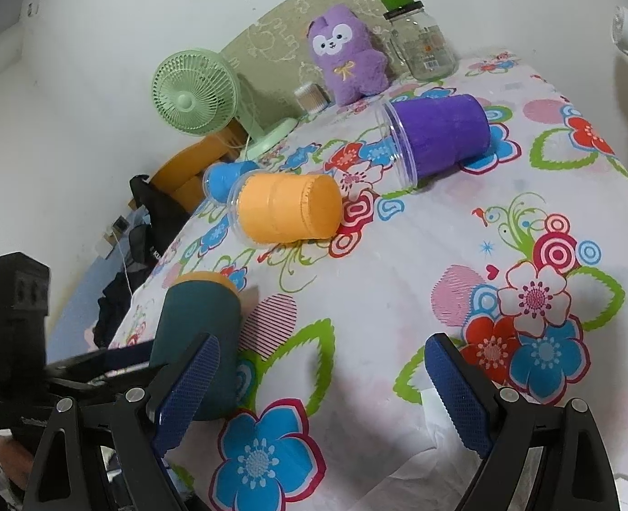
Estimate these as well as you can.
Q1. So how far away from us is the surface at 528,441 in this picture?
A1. 4.3cm

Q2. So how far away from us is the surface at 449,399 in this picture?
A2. 8.2cm

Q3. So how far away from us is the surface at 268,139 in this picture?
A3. 60.4cm

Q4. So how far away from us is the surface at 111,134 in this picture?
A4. 91.2cm

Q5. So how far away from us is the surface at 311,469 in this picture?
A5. 11.2cm

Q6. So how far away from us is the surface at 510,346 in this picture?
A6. 10.0cm

